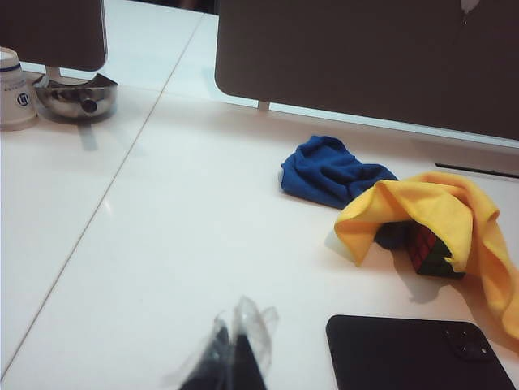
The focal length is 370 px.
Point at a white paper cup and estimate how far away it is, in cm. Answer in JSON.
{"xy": [16, 89], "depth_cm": 51.6}
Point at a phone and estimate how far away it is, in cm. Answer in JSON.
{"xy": [418, 353], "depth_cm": 34.1}
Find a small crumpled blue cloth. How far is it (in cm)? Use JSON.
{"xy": [332, 172], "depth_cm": 52.1}
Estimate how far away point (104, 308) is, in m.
0.335
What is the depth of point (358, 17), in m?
0.631
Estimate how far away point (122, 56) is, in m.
0.841
